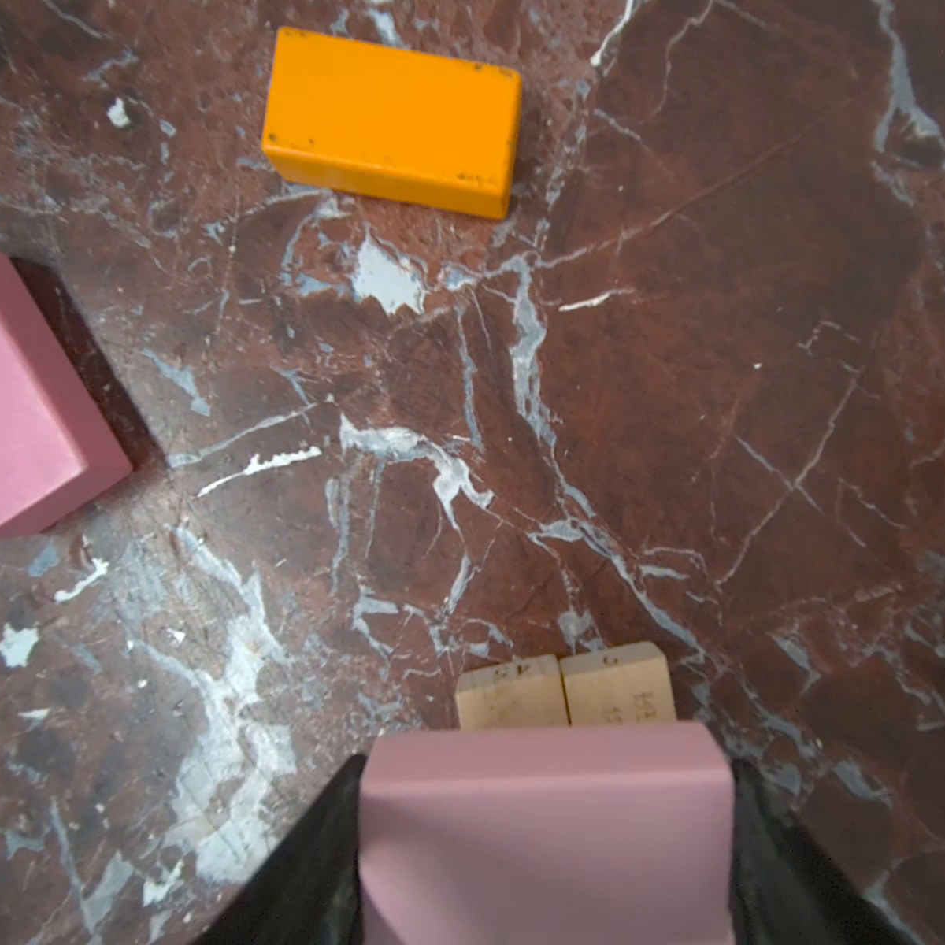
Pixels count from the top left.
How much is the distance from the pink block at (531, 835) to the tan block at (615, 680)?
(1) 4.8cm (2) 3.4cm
(1)
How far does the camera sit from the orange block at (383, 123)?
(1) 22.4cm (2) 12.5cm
(2)
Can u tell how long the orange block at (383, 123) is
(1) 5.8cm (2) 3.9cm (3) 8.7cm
(1)
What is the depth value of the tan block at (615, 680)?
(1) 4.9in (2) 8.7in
(1)
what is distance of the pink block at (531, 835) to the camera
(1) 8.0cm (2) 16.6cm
(1)
